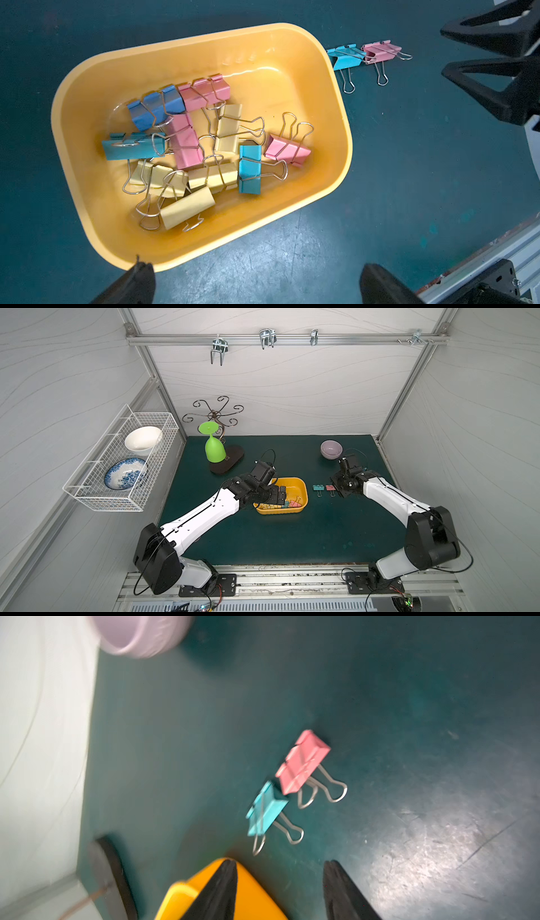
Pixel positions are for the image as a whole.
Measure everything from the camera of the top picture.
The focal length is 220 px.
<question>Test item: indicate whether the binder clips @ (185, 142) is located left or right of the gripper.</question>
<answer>left</answer>
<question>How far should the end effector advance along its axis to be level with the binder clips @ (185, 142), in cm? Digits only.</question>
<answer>13.9</answer>
